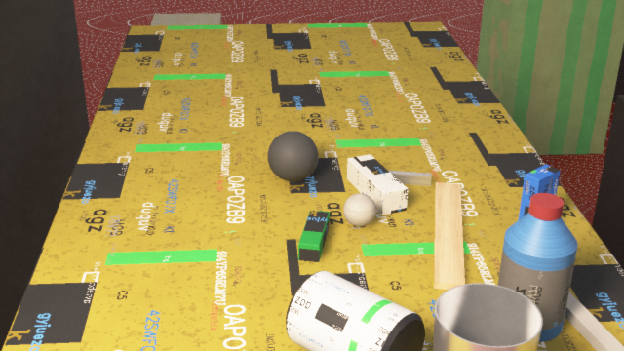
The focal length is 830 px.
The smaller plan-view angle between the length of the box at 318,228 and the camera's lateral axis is 81°.
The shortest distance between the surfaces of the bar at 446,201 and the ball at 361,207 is 7 centimetres.
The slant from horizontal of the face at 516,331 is 86°.
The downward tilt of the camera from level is 27°.
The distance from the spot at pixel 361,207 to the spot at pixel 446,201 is 13 centimetres.
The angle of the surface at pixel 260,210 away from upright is 90°.
